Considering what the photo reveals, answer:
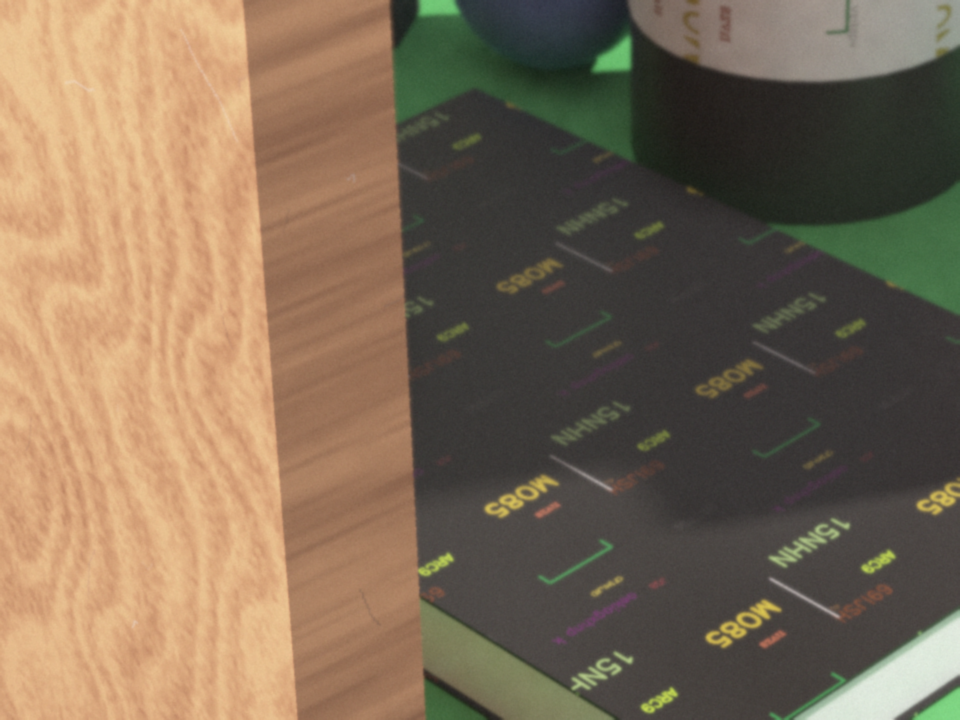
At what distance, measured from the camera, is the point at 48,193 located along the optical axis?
0.430 m

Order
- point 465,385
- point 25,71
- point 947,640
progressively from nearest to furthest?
point 25,71 < point 947,640 < point 465,385

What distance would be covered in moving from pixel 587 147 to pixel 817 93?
57 millimetres

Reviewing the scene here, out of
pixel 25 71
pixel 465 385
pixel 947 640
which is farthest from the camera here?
pixel 465 385

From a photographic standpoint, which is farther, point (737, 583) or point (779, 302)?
point (779, 302)

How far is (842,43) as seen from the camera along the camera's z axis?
790 millimetres

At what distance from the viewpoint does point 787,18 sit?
787 mm

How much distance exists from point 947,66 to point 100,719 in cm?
39.0

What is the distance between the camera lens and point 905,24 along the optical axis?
0.793 meters

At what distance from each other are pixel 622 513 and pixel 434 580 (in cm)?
4.4

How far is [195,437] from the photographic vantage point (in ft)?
1.382

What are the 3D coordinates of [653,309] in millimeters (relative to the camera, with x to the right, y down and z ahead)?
(39, -11, 746)

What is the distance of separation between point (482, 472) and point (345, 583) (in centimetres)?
27.3

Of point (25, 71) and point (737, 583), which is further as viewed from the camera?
point (737, 583)

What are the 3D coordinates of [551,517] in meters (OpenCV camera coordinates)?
(0.015, 0.032, 0.679)

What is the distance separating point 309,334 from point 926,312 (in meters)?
0.362

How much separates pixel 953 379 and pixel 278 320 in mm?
346

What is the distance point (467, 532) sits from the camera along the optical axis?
26.61 inches

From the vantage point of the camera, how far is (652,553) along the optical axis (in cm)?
66.8

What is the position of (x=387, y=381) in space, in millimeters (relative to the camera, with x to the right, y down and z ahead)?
(-11, 3, 412)

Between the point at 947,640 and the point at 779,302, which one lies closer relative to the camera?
the point at 947,640

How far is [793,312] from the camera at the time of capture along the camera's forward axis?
0.743 m

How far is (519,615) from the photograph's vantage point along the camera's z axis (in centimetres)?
65.2
